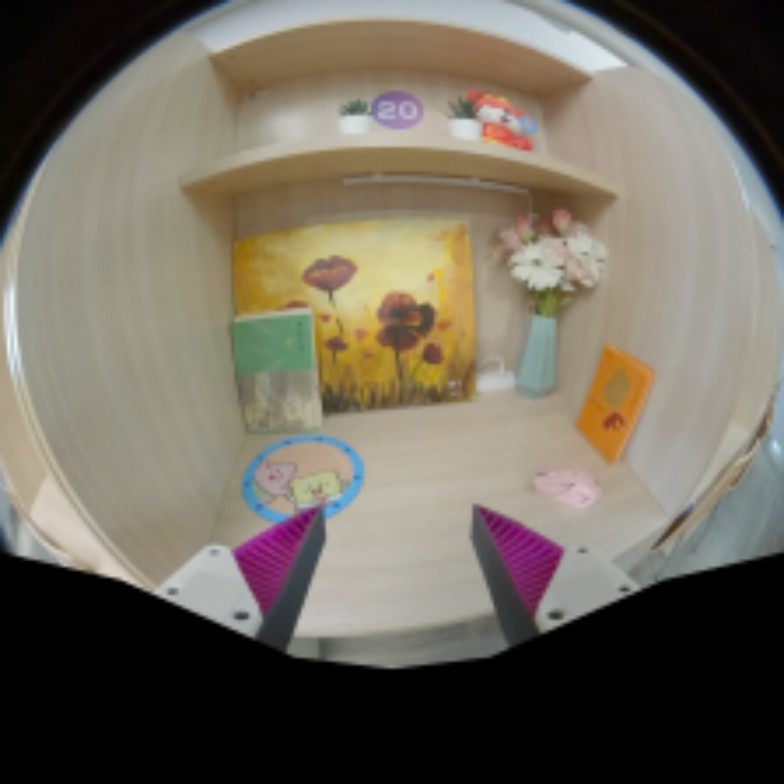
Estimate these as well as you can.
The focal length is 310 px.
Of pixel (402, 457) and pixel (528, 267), pixel (402, 457) is lower.
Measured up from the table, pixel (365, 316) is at 200 mm.
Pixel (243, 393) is 88 mm above the table.
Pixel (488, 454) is 0 mm above the table.
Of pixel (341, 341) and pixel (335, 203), pixel (341, 341) is lower.
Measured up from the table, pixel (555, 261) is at 327 mm.
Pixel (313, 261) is 320 mm above the table.
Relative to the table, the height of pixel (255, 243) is 378 mm.
